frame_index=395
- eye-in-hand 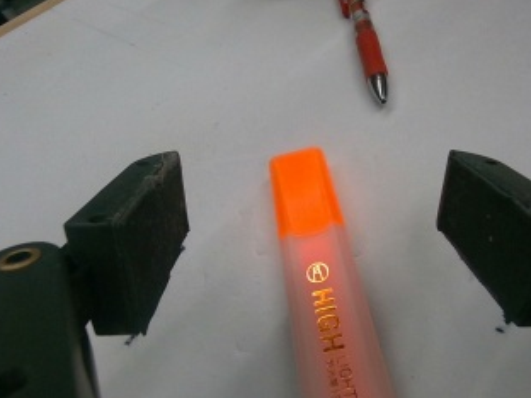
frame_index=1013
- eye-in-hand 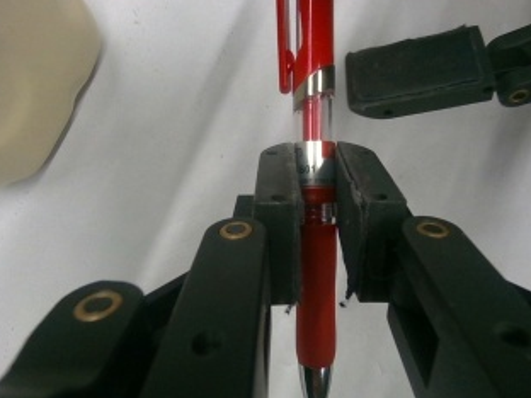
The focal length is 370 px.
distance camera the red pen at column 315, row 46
about 9.0 cm
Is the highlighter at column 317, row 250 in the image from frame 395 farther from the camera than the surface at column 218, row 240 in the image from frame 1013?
yes
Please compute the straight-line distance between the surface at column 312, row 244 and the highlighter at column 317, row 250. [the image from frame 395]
about 0.3 cm
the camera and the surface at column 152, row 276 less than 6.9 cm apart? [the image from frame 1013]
no
